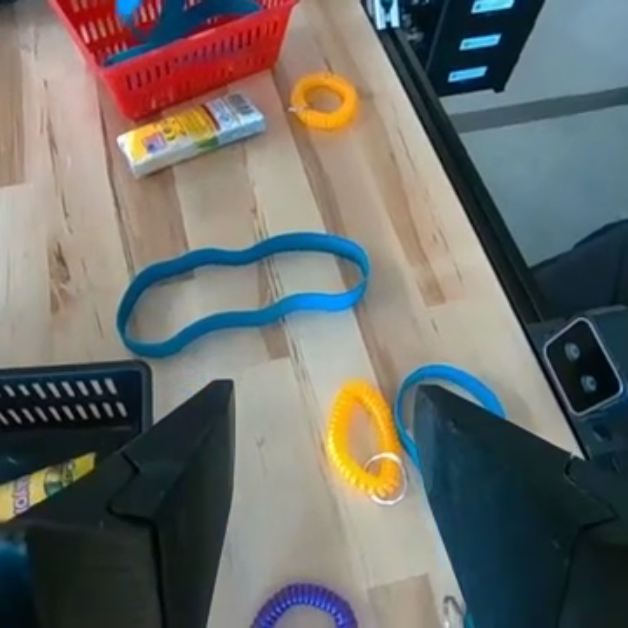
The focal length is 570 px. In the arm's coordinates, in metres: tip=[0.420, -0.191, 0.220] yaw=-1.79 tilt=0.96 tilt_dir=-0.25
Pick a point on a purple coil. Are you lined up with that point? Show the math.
Purple coil: pixel (302, 593)
Going straight down, the gripper lands at: (281, 592)
Gap right in the image: about 0.009 m
Gap up in the image: about -0.001 m
Image right, in the arm's axes = (cos(yaw), sin(yaw)) = (cos(-1.79), sin(-1.79)) = (-0.217, -0.976)
Image up, in the arm's axes = (-sin(yaw), cos(yaw)) = (0.976, -0.217)
Move = gap right * image right + gap up * image up = 0.009 * (-0.217, -0.976) + (-0.001) * (0.976, -0.217) = (-0.003, -0.009) m
New position = tip + move = (0.420, -0.191) + (-0.003, -0.009) = (0.417, -0.200) m
Distance to move = sqrt((-0.003)^2 + (-0.009)^2) = 0.009 m
Lined up (within 0.02 m)? 0.009 < 0.02, so yes
